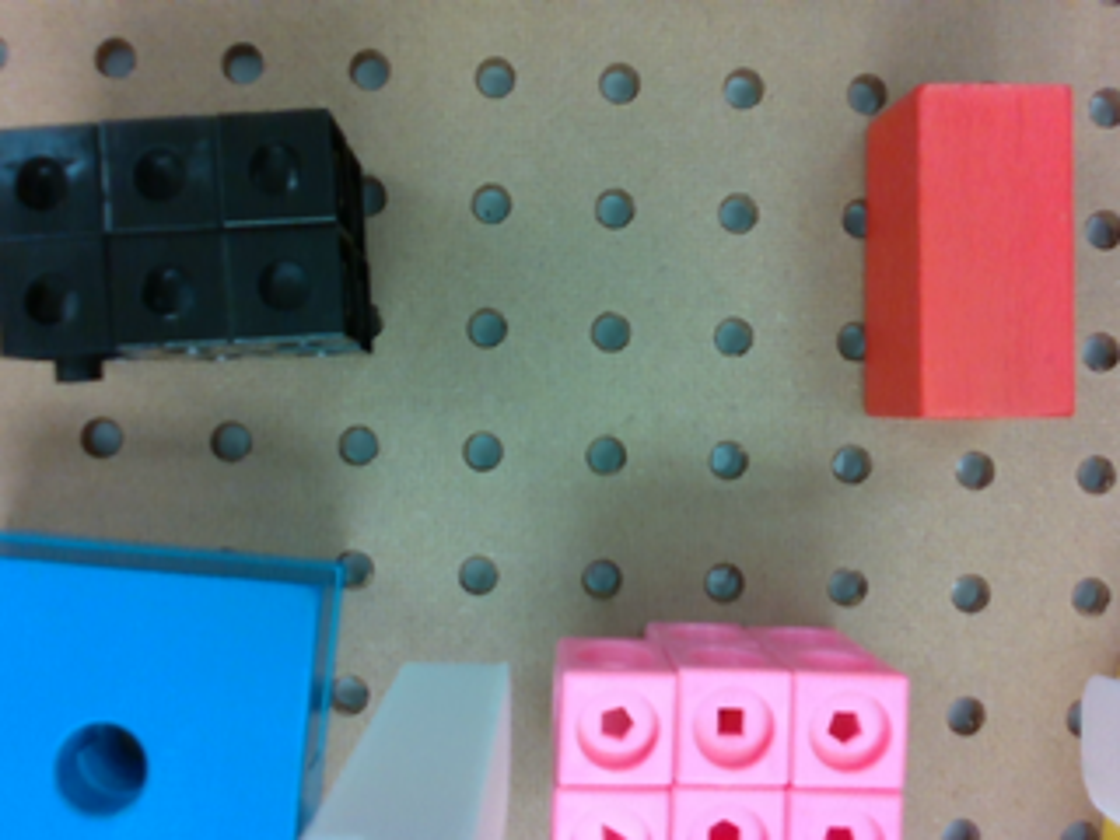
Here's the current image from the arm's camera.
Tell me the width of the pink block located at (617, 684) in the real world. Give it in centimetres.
The real width of the pink block located at (617, 684) is roughly 2.0 centimeters.
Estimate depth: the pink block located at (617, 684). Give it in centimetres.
From the lens, the pink block located at (617, 684) is about 17.9 centimeters away.
